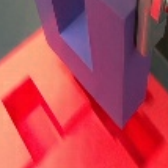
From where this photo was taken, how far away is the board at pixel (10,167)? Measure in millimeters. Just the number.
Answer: 231
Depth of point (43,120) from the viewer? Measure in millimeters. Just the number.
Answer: 294
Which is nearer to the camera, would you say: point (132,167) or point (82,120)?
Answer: point (132,167)
